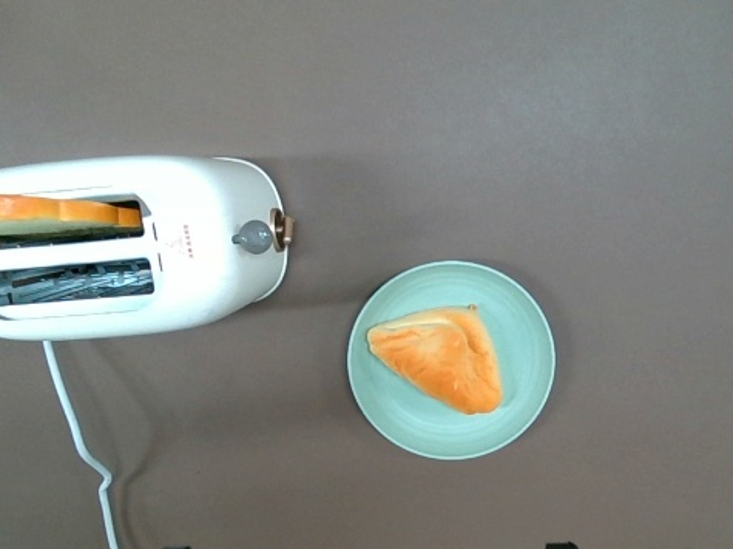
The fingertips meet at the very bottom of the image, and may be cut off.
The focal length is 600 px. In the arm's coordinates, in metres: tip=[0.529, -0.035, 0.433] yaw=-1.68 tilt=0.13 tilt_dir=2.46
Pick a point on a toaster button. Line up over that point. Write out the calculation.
Toaster button: pixel (250, 238)
Where the gripper would land: (434, 287)
Error right in the image ≈ -0.125 m
Error up in the image ≈ 0.060 m
Image right, in the arm's axes = (cos(yaw), sin(yaw)) = (cos(-1.68), sin(-1.68)) = (-0.109, -0.994)
Image up, in the arm's axes = (-sin(yaw), cos(yaw)) = (0.994, -0.109)
Move = error right · image right + error up · image up = -0.125 · (-0.109, -0.994) + 0.060 · (0.994, -0.109) = (0.073, 0.118) m
Target = tip + move = (0.529, -0.035) + (0.073, 0.118) = (0.602, 0.083) m
Length of the move = √(0.073² + 0.118²) = 0.139 m
Lined up before moving (within 0.02 m)? 0.139 ≥ 0.02, so no
